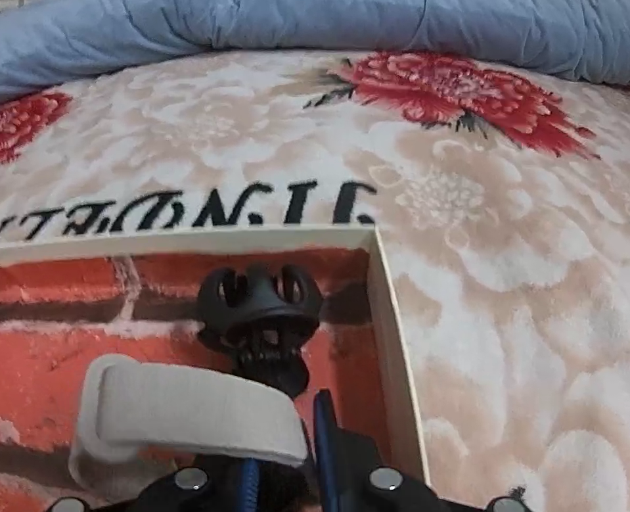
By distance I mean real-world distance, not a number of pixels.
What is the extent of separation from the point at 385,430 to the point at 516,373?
0.215ft

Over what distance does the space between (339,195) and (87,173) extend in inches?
7.73

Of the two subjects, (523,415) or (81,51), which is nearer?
(523,415)

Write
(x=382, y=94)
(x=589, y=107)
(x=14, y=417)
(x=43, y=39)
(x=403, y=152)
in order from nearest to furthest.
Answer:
(x=14, y=417), (x=403, y=152), (x=382, y=94), (x=589, y=107), (x=43, y=39)

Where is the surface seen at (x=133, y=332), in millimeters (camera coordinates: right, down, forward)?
(-83, 34, 170)

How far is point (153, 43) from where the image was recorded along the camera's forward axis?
467 millimetres

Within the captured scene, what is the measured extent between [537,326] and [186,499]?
16.8 cm

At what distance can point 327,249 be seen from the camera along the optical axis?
178 mm

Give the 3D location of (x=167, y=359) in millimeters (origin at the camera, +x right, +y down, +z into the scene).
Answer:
(-63, 43, 160)

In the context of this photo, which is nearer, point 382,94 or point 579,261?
point 579,261

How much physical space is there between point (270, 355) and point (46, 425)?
104 mm

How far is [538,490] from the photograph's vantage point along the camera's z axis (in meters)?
0.12

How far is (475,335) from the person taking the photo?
0.17m

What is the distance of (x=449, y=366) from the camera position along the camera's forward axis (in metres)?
0.16

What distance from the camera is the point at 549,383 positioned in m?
0.15

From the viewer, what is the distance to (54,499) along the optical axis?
110 millimetres

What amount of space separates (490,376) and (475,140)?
197 millimetres

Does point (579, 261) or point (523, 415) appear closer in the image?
point (523, 415)

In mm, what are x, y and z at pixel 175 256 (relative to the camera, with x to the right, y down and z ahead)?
(-64, -1, 179)

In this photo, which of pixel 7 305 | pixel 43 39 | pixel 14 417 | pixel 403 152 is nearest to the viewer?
pixel 14 417

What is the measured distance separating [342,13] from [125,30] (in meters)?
0.29

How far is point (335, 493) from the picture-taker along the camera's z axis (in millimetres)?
71

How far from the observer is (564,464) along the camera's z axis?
122mm
